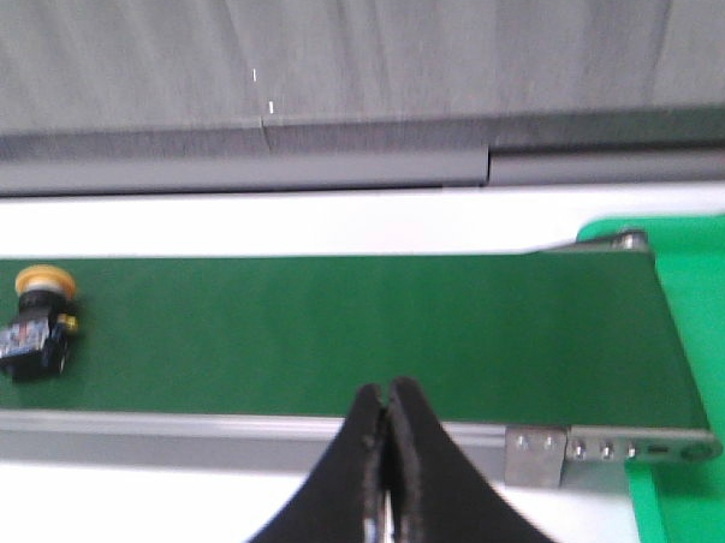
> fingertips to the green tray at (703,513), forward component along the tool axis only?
0.183 m
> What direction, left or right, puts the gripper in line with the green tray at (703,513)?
right
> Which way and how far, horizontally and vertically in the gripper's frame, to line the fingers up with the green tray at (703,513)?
right 0.186 m, then down 0.190 m
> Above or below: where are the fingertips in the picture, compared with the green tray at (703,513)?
above
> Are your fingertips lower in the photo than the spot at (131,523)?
no
